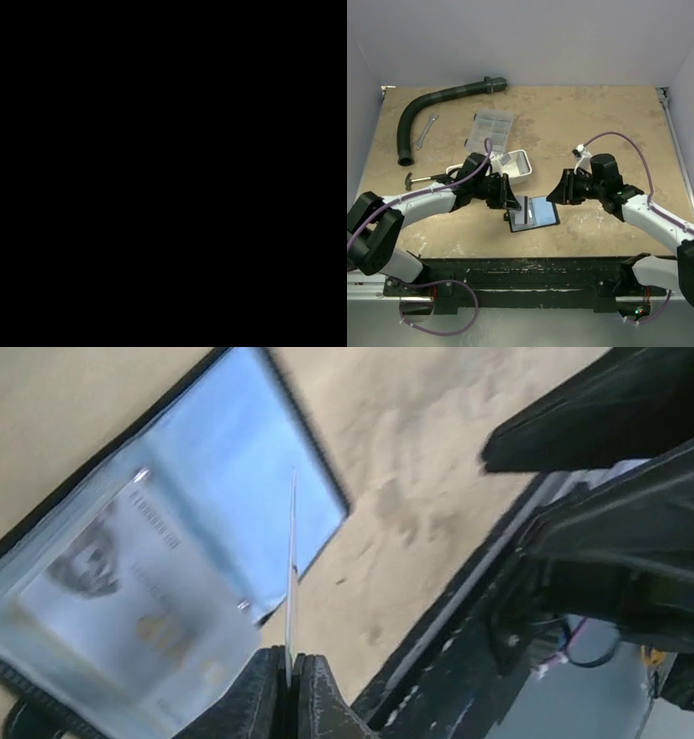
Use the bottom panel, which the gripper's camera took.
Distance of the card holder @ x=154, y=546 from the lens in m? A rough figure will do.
0.19 m

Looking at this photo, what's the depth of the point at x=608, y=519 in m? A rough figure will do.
0.16 m

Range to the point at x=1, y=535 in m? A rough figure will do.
0.17 m

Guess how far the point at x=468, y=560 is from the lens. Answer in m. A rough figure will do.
0.40 m

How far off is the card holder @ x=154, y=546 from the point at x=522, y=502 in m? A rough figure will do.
0.34 m

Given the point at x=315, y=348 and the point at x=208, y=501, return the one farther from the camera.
the point at x=315, y=348

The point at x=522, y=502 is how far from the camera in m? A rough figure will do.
0.46 m

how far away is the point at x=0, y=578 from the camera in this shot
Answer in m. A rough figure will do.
0.16 m

